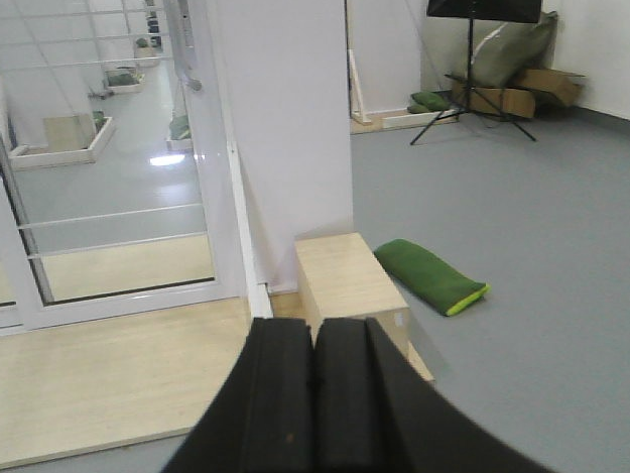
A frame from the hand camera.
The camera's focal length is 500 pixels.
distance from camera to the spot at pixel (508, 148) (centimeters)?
330.8 centimeters
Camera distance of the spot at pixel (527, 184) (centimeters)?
271.4 centimeters
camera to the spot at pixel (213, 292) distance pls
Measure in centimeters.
178.3 centimeters
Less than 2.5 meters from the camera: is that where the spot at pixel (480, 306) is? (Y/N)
Y
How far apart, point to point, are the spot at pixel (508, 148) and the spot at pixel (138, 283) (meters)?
2.568 meters
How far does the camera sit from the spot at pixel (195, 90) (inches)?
58.3 inches
